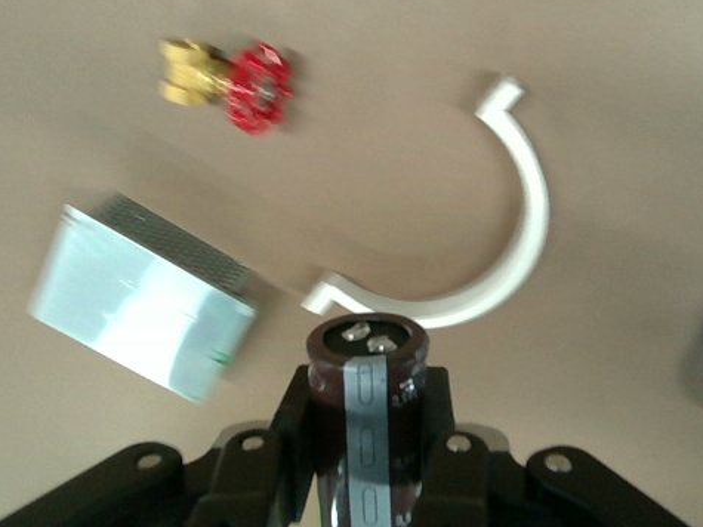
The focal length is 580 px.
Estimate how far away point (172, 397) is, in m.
0.454
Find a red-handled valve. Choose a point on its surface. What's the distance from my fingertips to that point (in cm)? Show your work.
Where the fingertips would meet: pixel (369, 418), depth: about 16.4 cm
Red-handled valve: pixel (258, 91), depth: about 31.8 cm
Ahead = object depth - fingertip depth = 31.8 - 16.4 = 15.4 cm
Right of the fingertips: about -7.1 cm
Down from the fingertips: about -12.4 cm
Total distance = sqrt(ahead^2 + right^2 + down^2) = sqrt(15.4^2 + (-7.1)^2 + (-12.4)^2) = 21.0 cm
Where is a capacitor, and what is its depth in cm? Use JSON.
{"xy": [366, 357], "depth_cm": 13.3}
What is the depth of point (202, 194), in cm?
38.6
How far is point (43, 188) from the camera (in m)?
0.396
